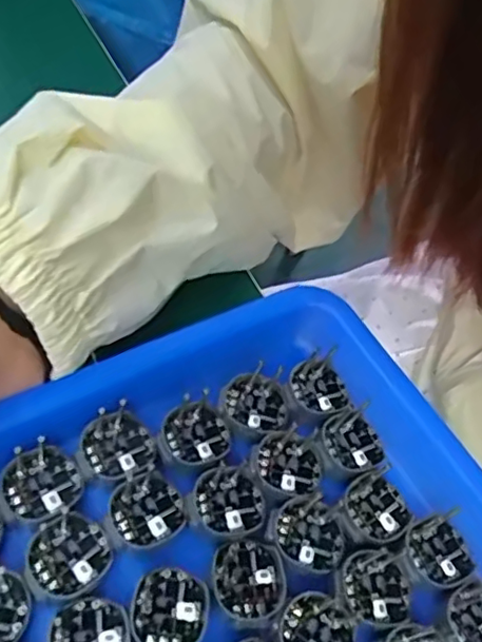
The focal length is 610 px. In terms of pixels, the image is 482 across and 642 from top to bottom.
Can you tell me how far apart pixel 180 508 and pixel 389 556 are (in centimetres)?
7.9

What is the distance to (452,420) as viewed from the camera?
14.26 inches

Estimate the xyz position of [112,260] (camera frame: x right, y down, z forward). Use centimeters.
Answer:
(-4.8, -2.2, 22.8)

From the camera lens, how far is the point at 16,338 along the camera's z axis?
0.20 m

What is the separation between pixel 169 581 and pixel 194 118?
0.19m

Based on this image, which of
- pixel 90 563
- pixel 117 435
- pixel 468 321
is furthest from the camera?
pixel 468 321

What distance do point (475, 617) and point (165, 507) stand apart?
118 millimetres

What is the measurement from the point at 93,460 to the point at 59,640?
2.35 inches

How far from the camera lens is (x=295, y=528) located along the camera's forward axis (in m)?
0.23

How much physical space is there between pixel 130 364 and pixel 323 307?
0.09 m

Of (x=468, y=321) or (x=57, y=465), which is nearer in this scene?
(x=57, y=465)

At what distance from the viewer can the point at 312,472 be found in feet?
0.78

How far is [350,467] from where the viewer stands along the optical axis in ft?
0.80

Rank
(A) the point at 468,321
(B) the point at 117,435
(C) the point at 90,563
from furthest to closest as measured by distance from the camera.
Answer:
1. (A) the point at 468,321
2. (B) the point at 117,435
3. (C) the point at 90,563

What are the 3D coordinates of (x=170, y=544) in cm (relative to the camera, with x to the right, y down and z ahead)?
(-2.5, 7.8, 21.2)

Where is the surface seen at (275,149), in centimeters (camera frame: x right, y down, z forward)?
(1.7, -8.4, 30.6)

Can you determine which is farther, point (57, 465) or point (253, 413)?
point (253, 413)

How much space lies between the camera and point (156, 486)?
0.22 meters

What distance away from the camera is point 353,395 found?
26.3cm

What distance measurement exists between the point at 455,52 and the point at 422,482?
0.516ft

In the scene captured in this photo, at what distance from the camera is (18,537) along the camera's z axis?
20.4 cm

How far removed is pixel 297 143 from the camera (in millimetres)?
318
